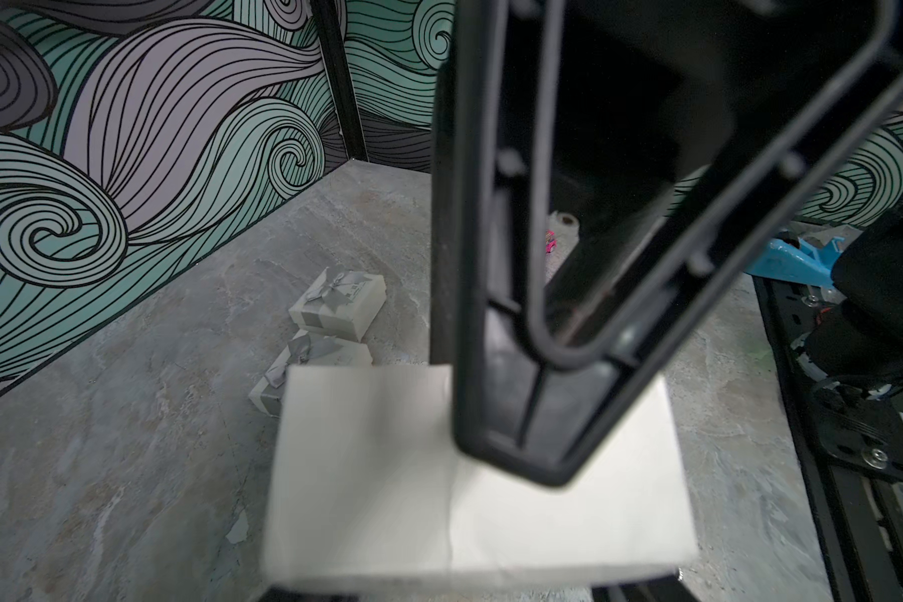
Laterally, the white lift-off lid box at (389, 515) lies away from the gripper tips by 0.015 meters to the left.
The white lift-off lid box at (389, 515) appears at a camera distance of 0.057 meters.
